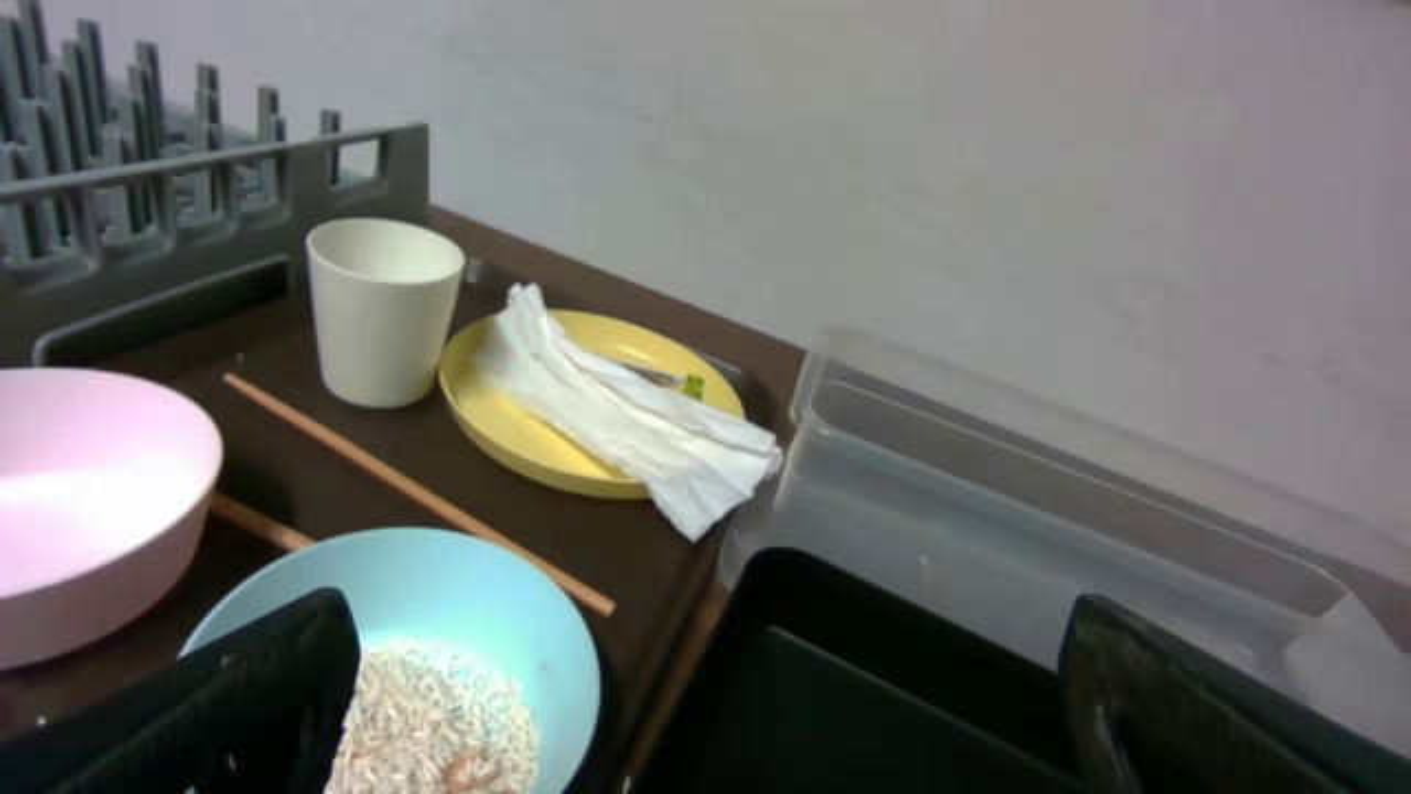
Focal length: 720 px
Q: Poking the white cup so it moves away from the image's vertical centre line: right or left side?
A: right
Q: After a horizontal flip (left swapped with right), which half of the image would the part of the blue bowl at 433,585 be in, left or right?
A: right
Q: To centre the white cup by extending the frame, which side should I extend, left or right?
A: left
